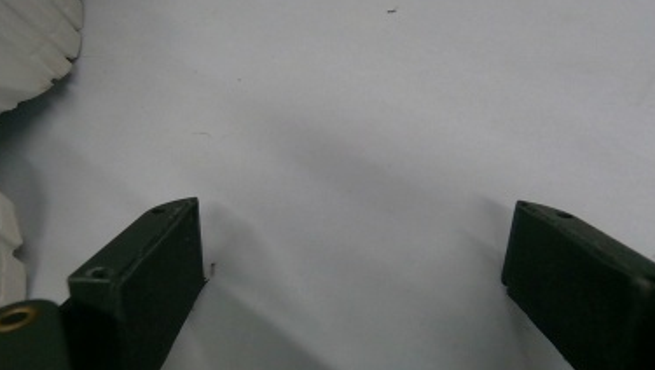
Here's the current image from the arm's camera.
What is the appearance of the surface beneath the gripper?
It is a plain, pale grey or white surface with a few small specks on it.

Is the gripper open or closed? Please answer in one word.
Open

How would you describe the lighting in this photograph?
Dim, with soft shadows

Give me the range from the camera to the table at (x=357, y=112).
It's roughly 13.4 cm from the lens.

